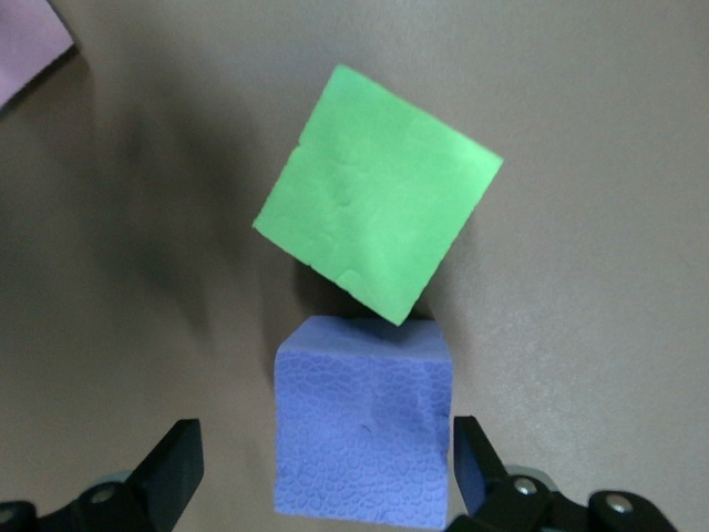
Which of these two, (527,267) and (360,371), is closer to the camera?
(360,371)

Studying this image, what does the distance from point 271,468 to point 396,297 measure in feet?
0.415

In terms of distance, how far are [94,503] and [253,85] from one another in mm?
168

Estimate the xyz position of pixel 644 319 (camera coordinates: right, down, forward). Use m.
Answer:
(0.123, 0.022, 0.182)

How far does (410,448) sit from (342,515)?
32 mm

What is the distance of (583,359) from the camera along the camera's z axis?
186 mm

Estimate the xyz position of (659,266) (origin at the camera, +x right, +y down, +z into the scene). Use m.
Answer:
(0.128, -0.001, 0.180)

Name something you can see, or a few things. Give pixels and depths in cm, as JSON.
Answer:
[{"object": "purple block", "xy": [366, 417], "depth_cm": 13.7}, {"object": "green block", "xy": [377, 238], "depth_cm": 13.2}]

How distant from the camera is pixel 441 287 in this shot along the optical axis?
19.1cm

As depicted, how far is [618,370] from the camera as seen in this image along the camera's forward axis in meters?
0.184

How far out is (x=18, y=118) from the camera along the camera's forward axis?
207mm

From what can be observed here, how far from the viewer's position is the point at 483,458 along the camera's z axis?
0.119 m

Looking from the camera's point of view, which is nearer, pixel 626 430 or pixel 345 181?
pixel 345 181

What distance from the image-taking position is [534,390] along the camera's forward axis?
189mm

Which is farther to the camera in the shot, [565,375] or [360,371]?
[565,375]

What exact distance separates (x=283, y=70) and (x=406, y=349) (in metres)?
0.135

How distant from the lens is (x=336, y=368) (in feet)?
0.451

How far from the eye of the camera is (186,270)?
0.204 meters
